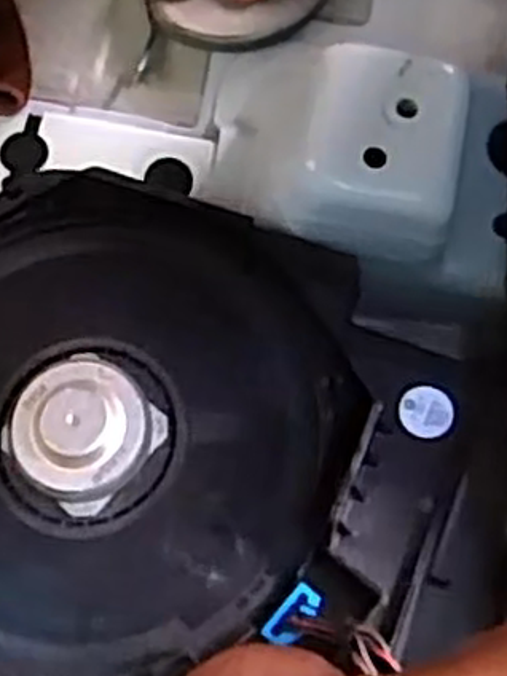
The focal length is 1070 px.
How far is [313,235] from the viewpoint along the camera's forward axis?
462mm

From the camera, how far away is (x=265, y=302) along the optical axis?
0.460 meters

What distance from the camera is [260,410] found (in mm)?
450

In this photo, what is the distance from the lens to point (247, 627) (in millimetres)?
419

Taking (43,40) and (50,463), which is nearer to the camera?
(50,463)

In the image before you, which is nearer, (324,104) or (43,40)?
(324,104)

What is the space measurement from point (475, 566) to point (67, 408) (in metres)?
0.174

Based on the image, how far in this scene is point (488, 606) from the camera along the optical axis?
427mm

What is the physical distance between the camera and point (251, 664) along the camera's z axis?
0.304 metres

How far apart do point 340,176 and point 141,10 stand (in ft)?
0.671

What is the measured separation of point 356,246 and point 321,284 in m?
0.023

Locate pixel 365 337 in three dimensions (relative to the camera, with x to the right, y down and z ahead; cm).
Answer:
(4.7, -0.1, 45.2)

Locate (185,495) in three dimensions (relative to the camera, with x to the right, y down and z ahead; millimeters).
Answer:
(-28, 65, 446)

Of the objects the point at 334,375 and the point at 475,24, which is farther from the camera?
the point at 475,24

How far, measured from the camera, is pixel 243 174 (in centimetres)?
52.2

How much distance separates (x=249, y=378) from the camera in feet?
1.490

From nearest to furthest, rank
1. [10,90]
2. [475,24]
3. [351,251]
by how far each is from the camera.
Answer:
[351,251], [10,90], [475,24]

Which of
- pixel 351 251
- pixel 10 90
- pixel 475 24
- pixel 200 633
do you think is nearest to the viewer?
pixel 200 633

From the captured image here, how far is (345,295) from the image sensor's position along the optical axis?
0.457 m

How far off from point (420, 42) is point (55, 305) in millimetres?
257

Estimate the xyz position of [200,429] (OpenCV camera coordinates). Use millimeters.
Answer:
(-23, 38, 452)

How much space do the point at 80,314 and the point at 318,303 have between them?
0.344 feet

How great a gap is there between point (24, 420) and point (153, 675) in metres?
0.112
